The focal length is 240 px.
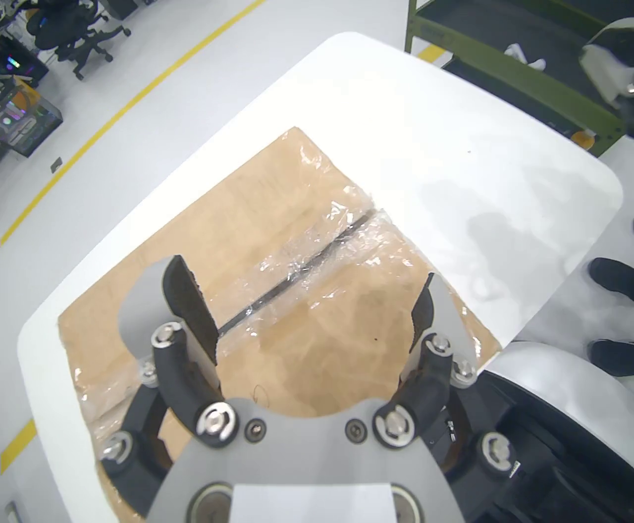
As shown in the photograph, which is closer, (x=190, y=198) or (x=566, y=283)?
(x=190, y=198)

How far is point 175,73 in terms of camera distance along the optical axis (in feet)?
5.239

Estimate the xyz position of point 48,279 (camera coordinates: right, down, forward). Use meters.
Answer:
(-1.537, 0.098, 1.300)

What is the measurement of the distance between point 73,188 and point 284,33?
174.0 cm

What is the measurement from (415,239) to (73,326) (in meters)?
0.407

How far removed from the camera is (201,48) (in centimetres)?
161.8

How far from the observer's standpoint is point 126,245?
447 mm

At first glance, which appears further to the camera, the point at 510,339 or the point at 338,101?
the point at 338,101

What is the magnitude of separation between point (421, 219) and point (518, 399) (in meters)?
0.527

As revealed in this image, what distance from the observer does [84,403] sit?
0.189 meters

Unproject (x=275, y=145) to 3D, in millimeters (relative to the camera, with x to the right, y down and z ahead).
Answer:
(-30, -111, 222)

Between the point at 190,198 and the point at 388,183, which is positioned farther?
the point at 190,198

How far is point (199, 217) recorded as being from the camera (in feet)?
0.718

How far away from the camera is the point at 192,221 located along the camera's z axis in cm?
21.8

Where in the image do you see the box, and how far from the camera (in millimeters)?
(237, 219), 209 millimeters

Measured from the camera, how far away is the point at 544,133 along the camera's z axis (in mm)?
330

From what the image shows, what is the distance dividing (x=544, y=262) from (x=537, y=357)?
1.165 ft

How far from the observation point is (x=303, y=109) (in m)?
0.437

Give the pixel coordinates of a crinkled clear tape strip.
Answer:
[317, 252]
